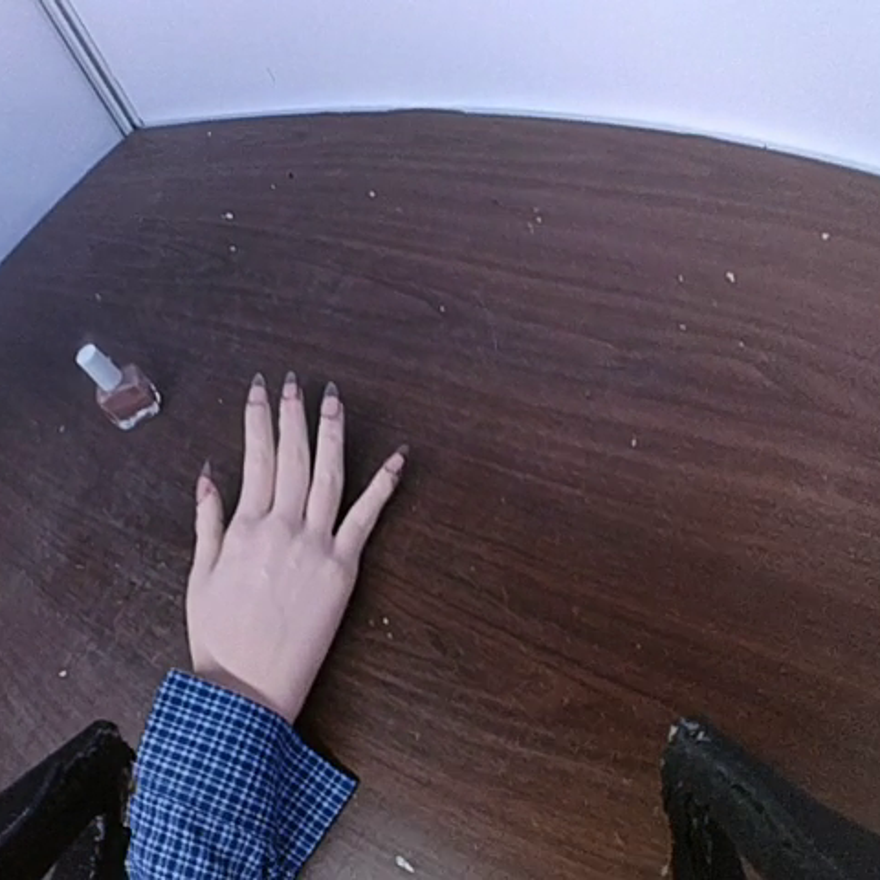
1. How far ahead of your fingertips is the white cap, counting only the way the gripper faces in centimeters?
29 centimeters
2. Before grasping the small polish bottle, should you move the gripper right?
nope
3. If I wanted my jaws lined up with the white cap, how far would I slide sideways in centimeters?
19 centimeters left
